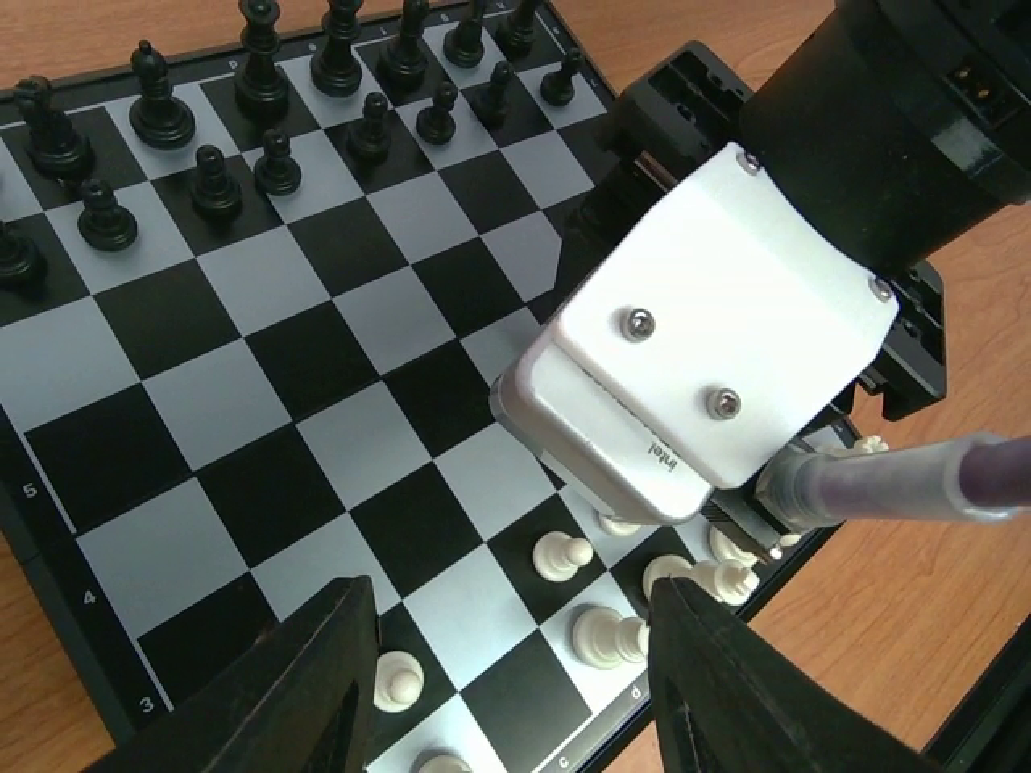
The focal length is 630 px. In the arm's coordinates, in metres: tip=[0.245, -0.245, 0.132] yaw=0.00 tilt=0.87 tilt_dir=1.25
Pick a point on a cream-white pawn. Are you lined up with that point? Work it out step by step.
Cream-white pawn: pixel (398, 672)
Spot straight below the gripper: (390, 627)
Offset right in the picture ~ 0.002 m
Offset up in the picture ~ -0.012 m
Picture right, in the arm's axes = (cos(yaw), sin(yaw)) = (cos(0.00), sin(0.00)) = (1.000, 0.000)
Picture up, in the arm's axes = (-sin(yaw), cos(yaw)) = (0.000, 1.000)
Move = offset right * picture right + offset up * picture up = 0.002 * (1.000, 0.000) + (-0.012) * (0.000, 1.000) = (0.002, -0.012) m
Target = tip + move = (0.245, -0.245) + (0.002, -0.012) = (0.247, -0.257) m
Distance to move = sqrt(0.002**2 + (-0.012)**2) = 0.012 m
Lined up (within 0.02 m)? 0.012 < 0.02, so yes
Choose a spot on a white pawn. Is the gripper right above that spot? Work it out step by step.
White pawn: pixel (559, 554)
Spot straight below the gripper: (390, 627)
Offset right in the picture ~ 0.049 m
Offset up in the picture ~ 0.022 m
Picture right, in the arm's axes = (cos(yaw), sin(yaw)) = (cos(0.00), sin(0.00)) = (1.000, 0.000)
Picture up, in the arm's axes = (-sin(yaw), cos(yaw)) = (0.000, 1.000)
Move = offset right * picture right + offset up * picture up = 0.049 * (1.000, 0.000) + 0.022 * (0.000, 1.000) = (0.049, 0.022) m
Target = tip + move = (0.245, -0.245) + (0.049, 0.022) = (0.294, -0.223) m
Distance to move = sqrt(0.049**2 + 0.022**2) = 0.054 m
Lined up (within 0.02 m)? 0.054 >= 0.02, so no
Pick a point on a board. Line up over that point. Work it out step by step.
Board: pixel (245, 417)
Spot straight below the gripper: (390, 627)
Offset right in the picture ~ -0.049 m
Offset up in the picture ~ 0.059 m
Picture right, in the arm's axes = (cos(yaw), sin(yaw)) = (cos(0.00), sin(0.00)) = (1.000, 0.000)
Picture up, in the arm's axes = (-sin(yaw), cos(yaw)) = (0.000, 1.000)
Move = offset right * picture right + offset up * picture up = -0.049 * (1.000, 0.000) + 0.059 * (0.000, 1.000) = (-0.049, 0.059) m
Target = tip + move = (0.245, -0.245) + (-0.049, 0.059) = (0.196, -0.186) m
Distance to move = sqrt((-0.049)**2 + 0.059**2) = 0.077 m
Lined up already (within 0.02 m)? 0.077 >= 0.02, so no
